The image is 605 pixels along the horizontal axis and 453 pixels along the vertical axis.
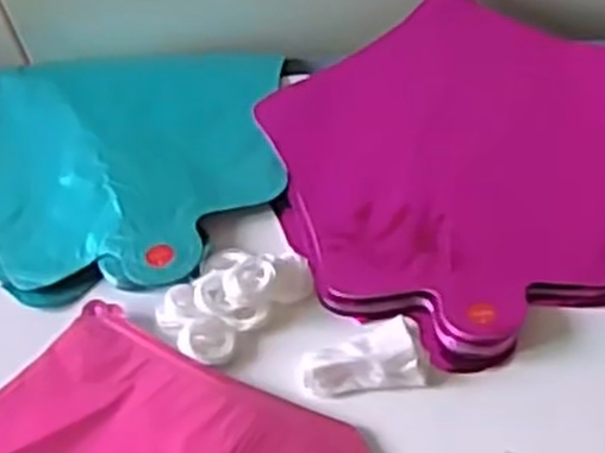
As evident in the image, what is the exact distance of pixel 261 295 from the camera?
50.3cm

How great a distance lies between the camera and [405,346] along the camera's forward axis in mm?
469

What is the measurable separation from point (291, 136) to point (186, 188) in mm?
72

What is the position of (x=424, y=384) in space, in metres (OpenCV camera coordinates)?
(0.061, 0.079, 0.468)

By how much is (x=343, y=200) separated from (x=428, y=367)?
0.391ft

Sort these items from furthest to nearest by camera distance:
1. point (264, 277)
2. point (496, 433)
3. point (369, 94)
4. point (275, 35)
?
point (275, 35), point (369, 94), point (264, 277), point (496, 433)

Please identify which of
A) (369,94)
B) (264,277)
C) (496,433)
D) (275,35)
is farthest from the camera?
(275,35)

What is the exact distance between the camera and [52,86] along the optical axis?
0.642 meters

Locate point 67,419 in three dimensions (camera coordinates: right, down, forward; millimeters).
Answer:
(-117, 96, 481)

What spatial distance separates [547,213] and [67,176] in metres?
0.283

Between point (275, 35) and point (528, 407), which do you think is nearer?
point (528, 407)

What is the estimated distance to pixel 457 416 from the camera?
46.2 cm

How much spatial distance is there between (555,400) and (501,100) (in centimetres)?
19.7

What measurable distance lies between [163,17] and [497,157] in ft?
0.913

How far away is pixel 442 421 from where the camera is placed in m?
0.462

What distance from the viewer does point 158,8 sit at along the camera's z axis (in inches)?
27.12

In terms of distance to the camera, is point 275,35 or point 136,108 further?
point 275,35

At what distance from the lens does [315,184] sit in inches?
21.84

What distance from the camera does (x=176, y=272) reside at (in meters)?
0.524

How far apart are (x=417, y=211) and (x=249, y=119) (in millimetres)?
128

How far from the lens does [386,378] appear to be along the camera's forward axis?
0.469m

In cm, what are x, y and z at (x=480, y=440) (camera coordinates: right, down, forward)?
(8.6, 10.4, 45.2)

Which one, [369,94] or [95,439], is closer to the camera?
[95,439]
